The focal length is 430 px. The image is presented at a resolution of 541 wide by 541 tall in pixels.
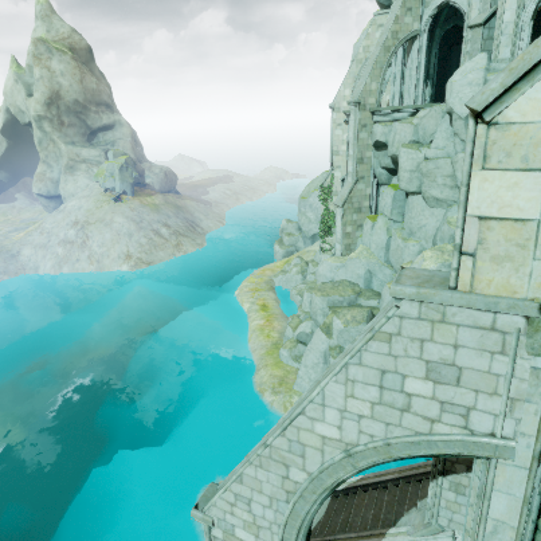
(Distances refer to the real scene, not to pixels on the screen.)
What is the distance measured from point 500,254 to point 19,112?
70.8 meters

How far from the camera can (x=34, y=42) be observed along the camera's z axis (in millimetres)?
52849

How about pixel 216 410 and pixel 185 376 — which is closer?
pixel 216 410

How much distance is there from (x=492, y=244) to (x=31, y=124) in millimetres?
71796

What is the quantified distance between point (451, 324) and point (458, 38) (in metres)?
38.0

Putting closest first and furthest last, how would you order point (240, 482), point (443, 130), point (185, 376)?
point (240, 482) → point (443, 130) → point (185, 376)

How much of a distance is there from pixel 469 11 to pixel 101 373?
34382 millimetres

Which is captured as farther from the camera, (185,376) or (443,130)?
(185,376)

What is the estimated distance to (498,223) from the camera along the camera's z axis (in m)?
5.53

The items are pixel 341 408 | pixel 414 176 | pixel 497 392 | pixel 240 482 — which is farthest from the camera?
pixel 414 176

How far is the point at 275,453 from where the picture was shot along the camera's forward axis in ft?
26.5

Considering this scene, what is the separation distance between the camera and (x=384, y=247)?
27.9 m

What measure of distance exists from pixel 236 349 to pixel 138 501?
1387 centimetres

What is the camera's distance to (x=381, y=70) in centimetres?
2773

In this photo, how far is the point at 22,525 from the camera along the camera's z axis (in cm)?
2094

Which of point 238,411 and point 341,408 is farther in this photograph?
point 238,411

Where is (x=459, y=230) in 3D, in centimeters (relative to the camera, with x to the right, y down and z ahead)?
(228, -51, 572)

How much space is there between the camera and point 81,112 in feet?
188

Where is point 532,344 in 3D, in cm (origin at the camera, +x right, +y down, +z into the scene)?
(312, 89, 580)

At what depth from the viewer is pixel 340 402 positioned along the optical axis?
23.6 ft

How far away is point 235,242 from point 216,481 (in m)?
41.0

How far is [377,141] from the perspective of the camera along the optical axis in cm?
2731

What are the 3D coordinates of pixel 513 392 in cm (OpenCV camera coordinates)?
(304, 156, 610)
